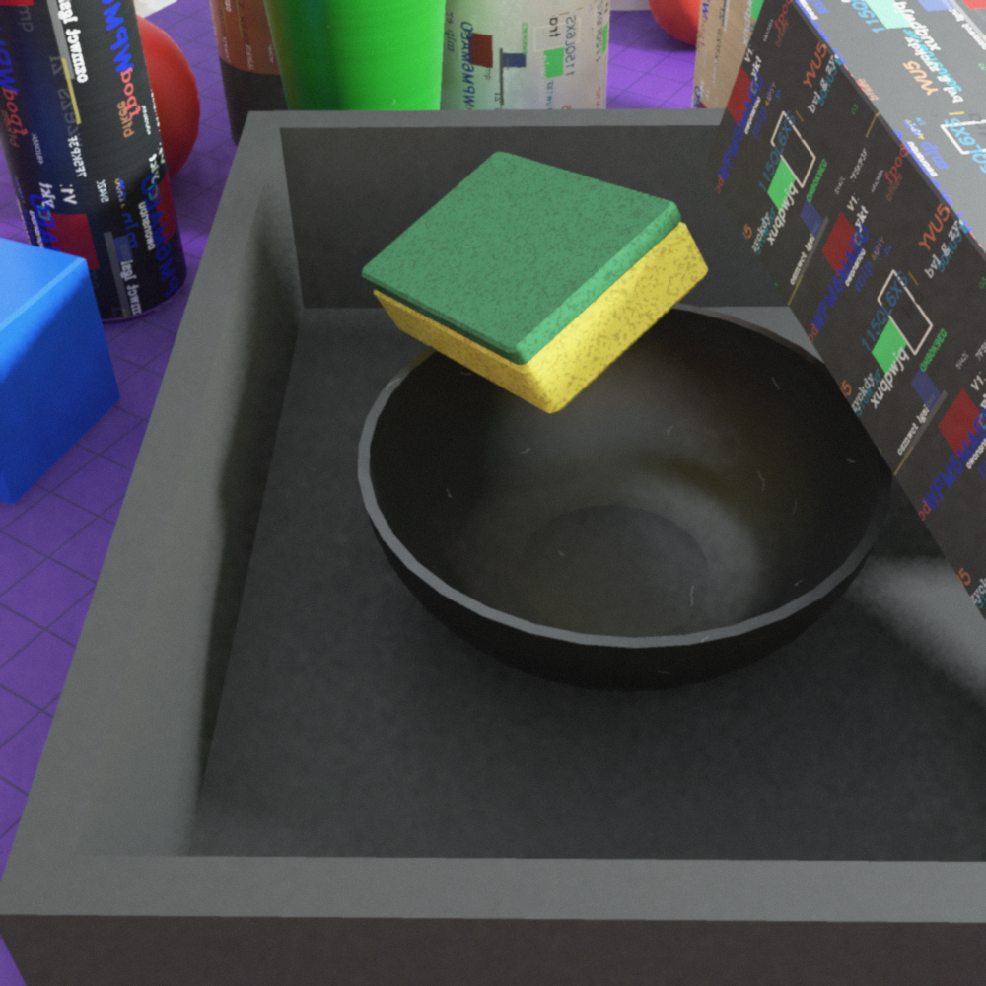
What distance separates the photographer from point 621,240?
0.341m

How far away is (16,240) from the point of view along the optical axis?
1.777 ft

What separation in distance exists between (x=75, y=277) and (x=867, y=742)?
10.73 inches

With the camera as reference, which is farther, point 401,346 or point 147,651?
point 401,346

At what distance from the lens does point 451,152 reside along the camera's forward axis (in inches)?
17.88

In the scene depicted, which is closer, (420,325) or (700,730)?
(700,730)

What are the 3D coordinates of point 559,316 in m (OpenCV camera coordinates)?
(0.016, -0.044, 0.334)

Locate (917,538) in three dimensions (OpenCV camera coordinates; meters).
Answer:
(0.126, 0.014, 0.404)

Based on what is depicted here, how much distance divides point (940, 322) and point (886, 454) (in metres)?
0.041

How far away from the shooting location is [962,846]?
1.072ft

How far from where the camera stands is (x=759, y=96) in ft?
1.206

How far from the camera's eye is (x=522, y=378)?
340 mm

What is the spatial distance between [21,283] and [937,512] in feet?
0.901

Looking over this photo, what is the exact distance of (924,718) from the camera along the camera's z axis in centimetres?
35.5

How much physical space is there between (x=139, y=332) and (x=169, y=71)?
0.110 meters

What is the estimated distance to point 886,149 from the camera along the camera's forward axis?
1.053 ft

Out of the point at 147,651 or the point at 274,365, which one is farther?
the point at 274,365
